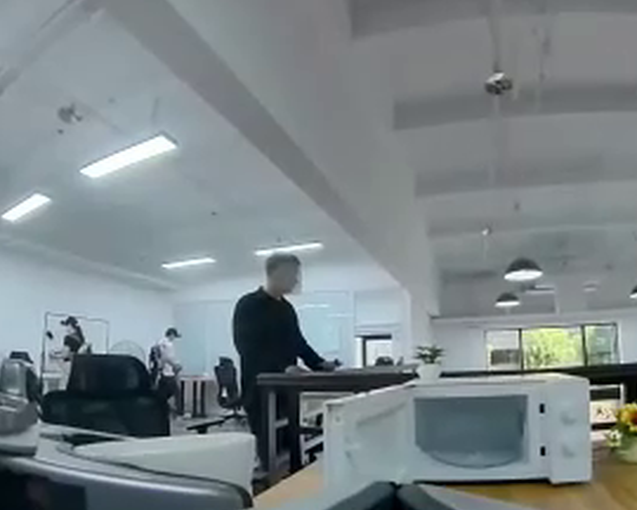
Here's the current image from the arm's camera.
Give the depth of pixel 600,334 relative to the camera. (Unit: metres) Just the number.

4.76

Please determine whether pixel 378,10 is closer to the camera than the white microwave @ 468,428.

no

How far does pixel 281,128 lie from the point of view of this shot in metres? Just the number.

1.81

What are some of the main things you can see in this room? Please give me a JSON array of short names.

["microwave", "person in black", "office chairs", "potted plant", "yellow flowers", "pendant lamps", "ceiling lights", "window", "tables"]

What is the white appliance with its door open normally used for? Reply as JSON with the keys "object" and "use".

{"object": "microwave", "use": "heating food and drinks"}

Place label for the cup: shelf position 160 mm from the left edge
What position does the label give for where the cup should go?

The label says the cup should go 160 mm from the left edge of the shelf.

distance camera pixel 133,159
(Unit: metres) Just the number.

3.20

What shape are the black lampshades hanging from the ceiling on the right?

Dome-shaped

